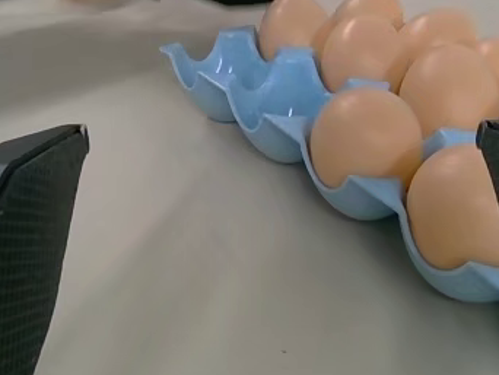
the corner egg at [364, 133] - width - 0.040 meters.
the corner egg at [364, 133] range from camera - 0.202 meters.
